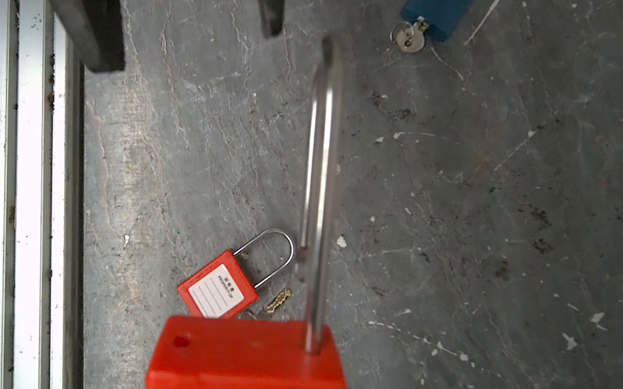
**Question:** Based on this photo, what's the distance between the surface at <475, 254> and the blue padlock near <435, 5> in metres?
**Answer:** 0.169 metres

**Question:** How far back from the lens is the blue padlock near <435, 5> in metres?
**Answer:** 0.303 metres

**Question:** Say how far the surface at <334, 34> is from the surface at <97, 357>. Measure in metres.
**Answer:** 0.290 metres

